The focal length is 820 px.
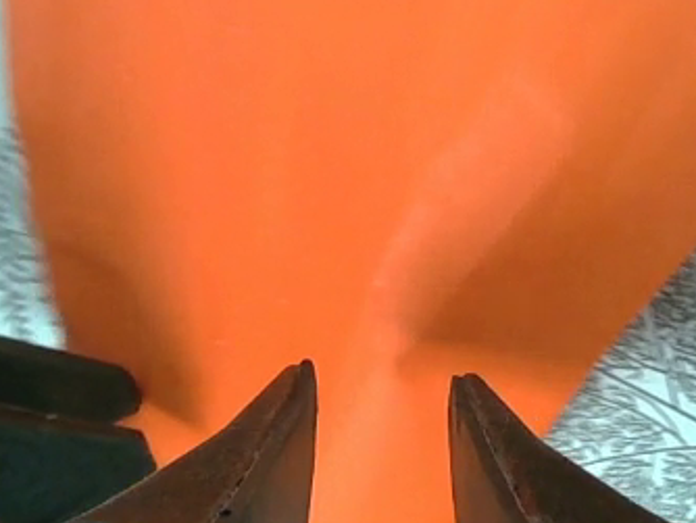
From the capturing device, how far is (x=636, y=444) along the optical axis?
6.85 inches

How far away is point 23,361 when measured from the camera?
0.215 meters

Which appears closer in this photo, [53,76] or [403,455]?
[403,455]

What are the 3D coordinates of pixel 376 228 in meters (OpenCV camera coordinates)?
(0.007, -0.008, 0.193)

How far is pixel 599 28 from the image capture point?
15.9 cm

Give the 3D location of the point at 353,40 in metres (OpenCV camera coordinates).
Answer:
(0.001, -0.051, 0.191)

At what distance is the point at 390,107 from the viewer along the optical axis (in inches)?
7.38

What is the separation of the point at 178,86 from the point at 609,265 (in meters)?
0.122

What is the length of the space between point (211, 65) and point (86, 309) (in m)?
0.091

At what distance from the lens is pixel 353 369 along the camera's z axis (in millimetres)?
202

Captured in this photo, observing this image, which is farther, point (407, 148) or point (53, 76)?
point (53, 76)

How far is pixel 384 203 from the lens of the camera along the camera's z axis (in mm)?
191

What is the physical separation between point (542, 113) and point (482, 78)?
0.62 inches

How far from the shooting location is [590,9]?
160mm

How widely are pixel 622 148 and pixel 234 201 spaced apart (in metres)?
0.100

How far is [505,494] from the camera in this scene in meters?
0.087

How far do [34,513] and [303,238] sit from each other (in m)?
0.092

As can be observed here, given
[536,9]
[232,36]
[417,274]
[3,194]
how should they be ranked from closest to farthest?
[536,9] < [417,274] < [232,36] < [3,194]

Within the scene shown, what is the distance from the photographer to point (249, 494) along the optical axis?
8.9 centimetres

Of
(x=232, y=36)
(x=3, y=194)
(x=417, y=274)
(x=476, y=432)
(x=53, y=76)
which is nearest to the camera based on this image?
(x=476, y=432)

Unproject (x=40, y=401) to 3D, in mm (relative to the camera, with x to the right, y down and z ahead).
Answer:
(-81, 37, 220)
